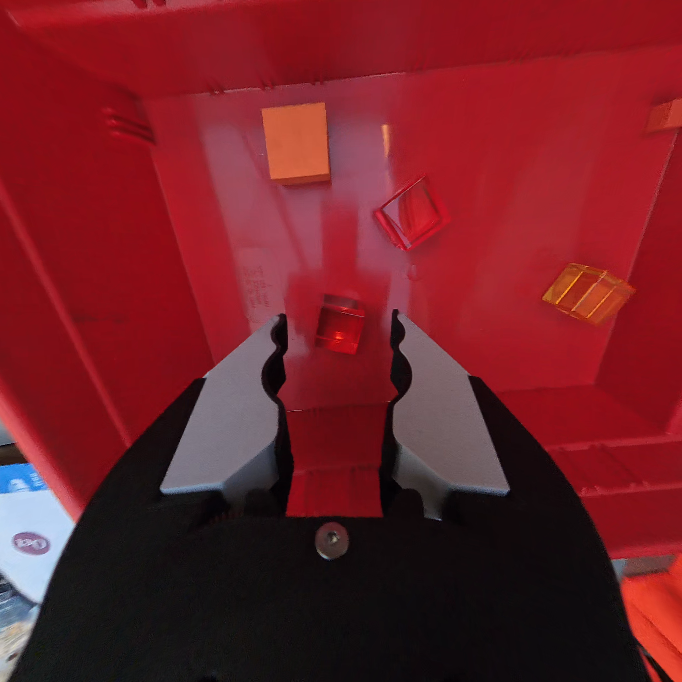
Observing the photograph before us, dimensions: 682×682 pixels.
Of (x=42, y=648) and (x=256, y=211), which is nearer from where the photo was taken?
(x=42, y=648)

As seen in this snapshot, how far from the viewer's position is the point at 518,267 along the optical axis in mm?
169

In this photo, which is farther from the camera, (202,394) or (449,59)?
(449,59)

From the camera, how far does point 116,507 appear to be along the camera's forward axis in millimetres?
59

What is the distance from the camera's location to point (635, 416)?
6.94 inches

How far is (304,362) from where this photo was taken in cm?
19.2

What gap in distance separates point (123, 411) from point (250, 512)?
0.092 m

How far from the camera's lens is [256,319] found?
0.586ft

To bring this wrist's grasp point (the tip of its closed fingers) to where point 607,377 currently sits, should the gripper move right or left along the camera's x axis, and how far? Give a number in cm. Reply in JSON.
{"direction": "right", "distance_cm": 18.1}

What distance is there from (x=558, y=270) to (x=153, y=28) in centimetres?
21.3

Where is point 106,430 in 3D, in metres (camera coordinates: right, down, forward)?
(-0.089, 0.034, 0.108)

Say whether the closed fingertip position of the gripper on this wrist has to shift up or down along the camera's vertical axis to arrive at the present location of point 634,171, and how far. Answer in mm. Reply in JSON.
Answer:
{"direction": "up", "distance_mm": 74}

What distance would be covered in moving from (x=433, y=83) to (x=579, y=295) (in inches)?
5.10

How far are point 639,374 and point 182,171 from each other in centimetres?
28.4

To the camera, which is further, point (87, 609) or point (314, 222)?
point (314, 222)

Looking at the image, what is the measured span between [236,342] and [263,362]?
0.309ft

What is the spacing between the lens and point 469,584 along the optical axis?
0.148 feet

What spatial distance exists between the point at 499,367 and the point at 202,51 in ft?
0.729

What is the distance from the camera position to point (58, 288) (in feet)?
0.308

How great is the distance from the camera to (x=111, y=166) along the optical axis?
0.117 meters

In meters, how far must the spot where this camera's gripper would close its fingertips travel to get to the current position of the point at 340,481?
0.091

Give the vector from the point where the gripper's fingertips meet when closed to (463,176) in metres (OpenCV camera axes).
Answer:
(0.064, -0.072, -0.004)

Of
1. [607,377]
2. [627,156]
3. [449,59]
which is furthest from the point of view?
[607,377]

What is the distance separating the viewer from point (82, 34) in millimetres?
91

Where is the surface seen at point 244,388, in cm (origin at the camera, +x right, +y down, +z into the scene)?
(-3.0, 1.5, 8.8)

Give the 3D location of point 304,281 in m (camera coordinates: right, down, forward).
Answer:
(-0.022, -0.035, 0.170)

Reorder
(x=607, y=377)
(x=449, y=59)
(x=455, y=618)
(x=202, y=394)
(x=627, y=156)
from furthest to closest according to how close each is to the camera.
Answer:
(x=607, y=377) → (x=627, y=156) → (x=449, y=59) → (x=202, y=394) → (x=455, y=618)
